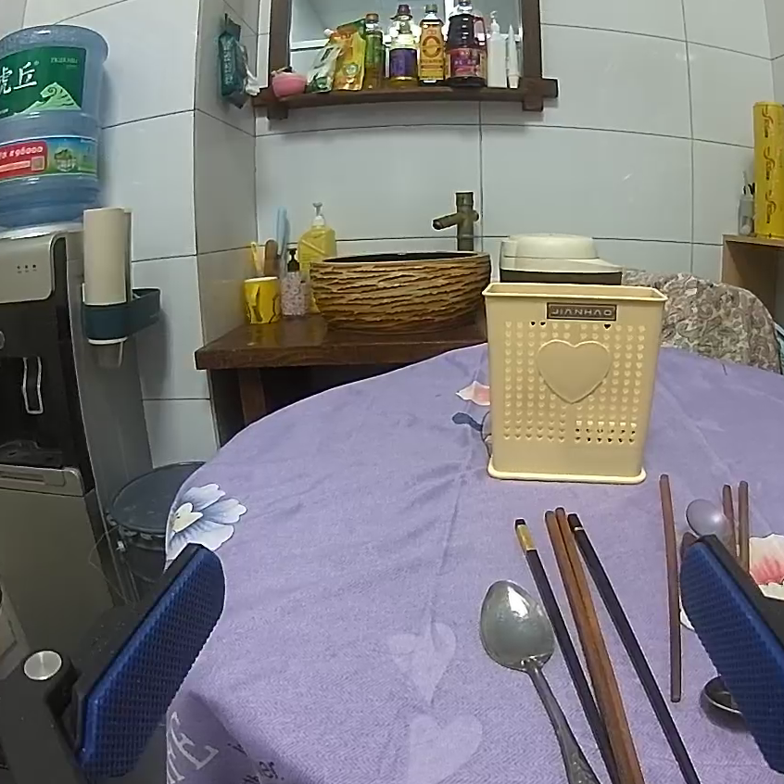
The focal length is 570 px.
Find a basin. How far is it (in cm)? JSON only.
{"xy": [390, 294], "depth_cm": 104.5}
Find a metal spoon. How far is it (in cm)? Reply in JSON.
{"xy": [519, 641], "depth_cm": 26.2}
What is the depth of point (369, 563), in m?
0.35
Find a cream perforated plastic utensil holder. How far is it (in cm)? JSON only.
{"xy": [575, 352], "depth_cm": 42.7}
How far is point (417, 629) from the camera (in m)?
0.29
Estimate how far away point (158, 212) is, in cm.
100.3
